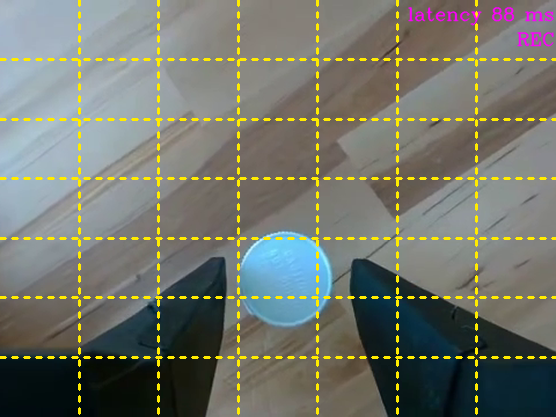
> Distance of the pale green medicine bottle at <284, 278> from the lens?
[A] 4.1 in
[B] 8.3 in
A
